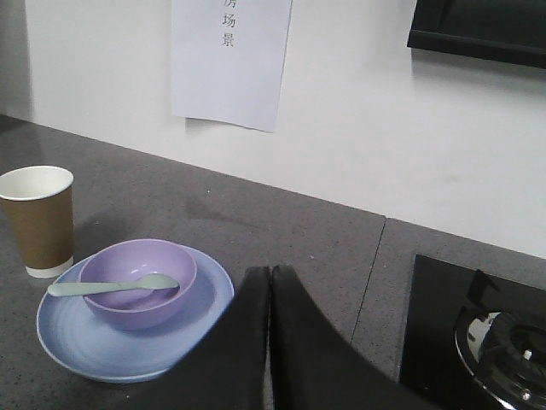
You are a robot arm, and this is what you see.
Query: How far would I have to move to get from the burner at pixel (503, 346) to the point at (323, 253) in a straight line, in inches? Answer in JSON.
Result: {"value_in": 10.6}
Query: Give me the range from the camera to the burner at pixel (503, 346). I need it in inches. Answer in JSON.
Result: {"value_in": 18.8}
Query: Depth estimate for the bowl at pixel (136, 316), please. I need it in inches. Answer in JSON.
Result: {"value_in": 17.5}
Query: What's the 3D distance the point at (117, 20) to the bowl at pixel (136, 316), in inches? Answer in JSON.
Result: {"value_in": 24.4}
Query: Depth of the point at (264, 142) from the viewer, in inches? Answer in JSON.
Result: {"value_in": 31.9}
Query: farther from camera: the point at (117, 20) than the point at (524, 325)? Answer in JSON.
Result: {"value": true}
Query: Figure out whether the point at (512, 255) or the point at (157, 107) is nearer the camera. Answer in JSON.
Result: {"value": "point at (512, 255)"}
